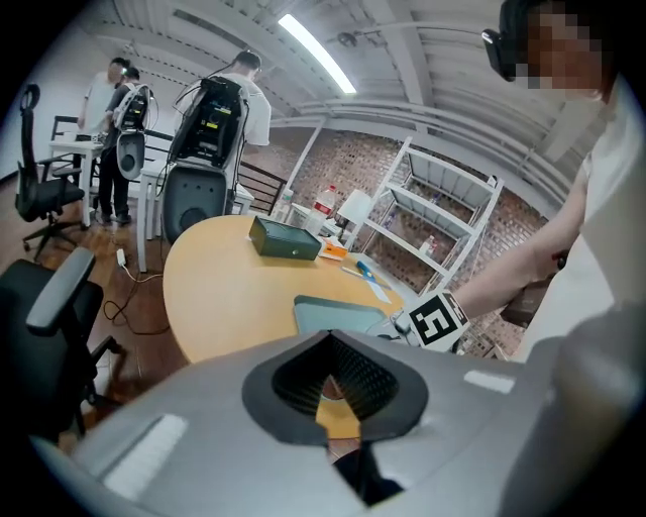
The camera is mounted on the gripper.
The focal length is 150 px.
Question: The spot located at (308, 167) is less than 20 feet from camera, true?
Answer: Yes

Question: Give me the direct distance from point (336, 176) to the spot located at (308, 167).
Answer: Roughly 2.6 feet

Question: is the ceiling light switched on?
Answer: yes, it's lit

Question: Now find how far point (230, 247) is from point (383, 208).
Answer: Roughly 6.3 feet

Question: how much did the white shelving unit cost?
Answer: i can't tell the shelving unit's price from the photo.

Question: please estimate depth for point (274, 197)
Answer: Roughly 10.0 feet

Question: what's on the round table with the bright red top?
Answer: the tabletop is actually a light wood or yellowish color, not red, and it holds a dark green box, a tray and some other items.

